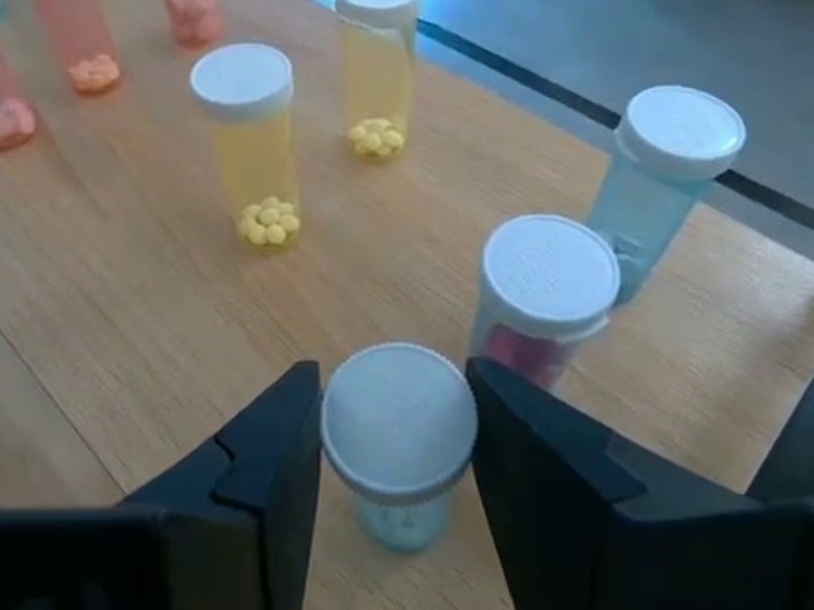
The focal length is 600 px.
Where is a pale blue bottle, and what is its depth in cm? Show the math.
Location: (682, 131)
Opposite edges: (612, 160), (688, 215)
Size in the image = √((688 − 612)² + (215 − 160)²) = 94 px
Actual size ≈ 2.3 cm
Distance = focal length × actual size ÷ size in the image = 600 × 2.3 ÷ 94 = 14.7 cm
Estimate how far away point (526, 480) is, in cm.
7.8
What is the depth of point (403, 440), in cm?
9.3
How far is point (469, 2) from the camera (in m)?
2.17
